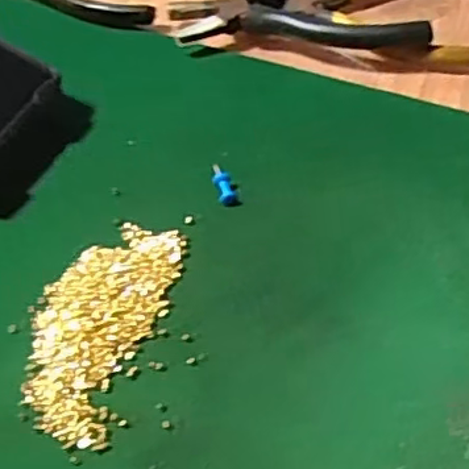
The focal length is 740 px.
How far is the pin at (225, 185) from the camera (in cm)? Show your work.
Endpoints: (216, 164), (231, 206)
True size ~ 1.9 cm
Size in the image = sqrt((231 - 216)**2 + (206 - 164)**2) = 45 px
Depth = focal length * true size / size in the image = 740 * 1.9 / 45 = 31.2 cm
